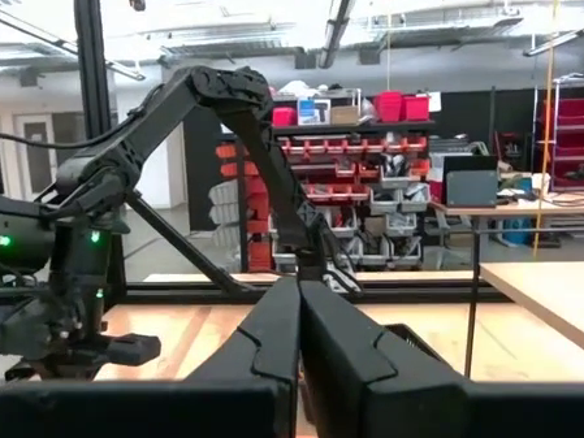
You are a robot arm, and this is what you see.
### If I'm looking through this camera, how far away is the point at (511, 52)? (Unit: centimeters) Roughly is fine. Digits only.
392

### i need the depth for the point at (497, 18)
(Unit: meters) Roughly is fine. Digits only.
3.93

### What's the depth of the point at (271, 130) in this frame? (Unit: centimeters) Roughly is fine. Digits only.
60

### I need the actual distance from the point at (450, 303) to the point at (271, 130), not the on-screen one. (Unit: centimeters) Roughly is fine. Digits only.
42

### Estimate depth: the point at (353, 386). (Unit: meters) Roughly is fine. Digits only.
0.06

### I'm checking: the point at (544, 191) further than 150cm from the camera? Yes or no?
yes

